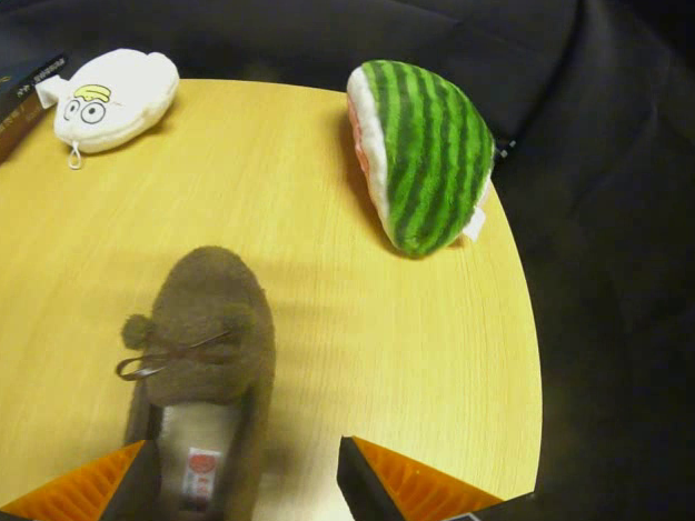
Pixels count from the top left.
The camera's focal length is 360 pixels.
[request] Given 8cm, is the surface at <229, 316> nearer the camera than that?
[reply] No
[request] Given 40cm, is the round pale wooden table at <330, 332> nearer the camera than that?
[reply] Yes
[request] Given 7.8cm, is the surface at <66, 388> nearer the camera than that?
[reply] No
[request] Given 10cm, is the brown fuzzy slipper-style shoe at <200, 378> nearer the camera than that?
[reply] No
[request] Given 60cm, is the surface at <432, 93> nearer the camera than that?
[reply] Yes
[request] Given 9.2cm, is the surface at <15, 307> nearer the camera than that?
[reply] No
